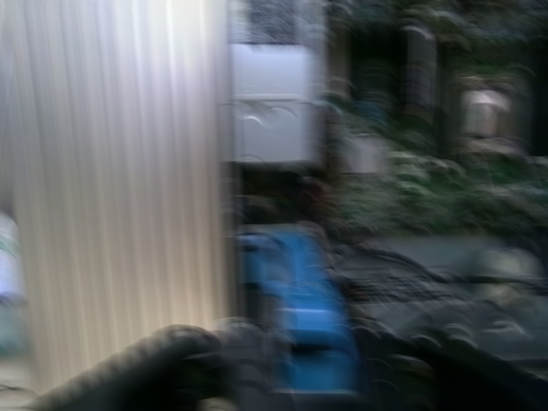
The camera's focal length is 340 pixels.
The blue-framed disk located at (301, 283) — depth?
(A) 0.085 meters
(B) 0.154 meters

B

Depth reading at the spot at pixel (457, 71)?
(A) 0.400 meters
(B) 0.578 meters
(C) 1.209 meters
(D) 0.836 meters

A

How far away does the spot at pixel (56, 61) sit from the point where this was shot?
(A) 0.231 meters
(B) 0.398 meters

B

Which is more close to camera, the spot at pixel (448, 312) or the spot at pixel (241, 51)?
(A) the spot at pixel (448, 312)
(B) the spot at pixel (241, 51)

B

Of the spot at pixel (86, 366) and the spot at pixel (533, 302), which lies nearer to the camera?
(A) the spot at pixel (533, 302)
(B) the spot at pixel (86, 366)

A

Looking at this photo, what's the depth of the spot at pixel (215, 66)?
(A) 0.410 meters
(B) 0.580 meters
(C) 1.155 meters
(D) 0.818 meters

A

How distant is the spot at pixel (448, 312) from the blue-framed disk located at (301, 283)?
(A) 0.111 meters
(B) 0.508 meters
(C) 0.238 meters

C

